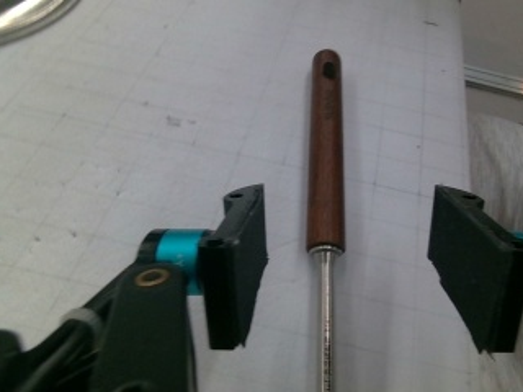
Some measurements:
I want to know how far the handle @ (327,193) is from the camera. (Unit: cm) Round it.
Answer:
Looks like 16 cm.
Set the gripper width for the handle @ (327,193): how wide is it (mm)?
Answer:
roughly 16 mm
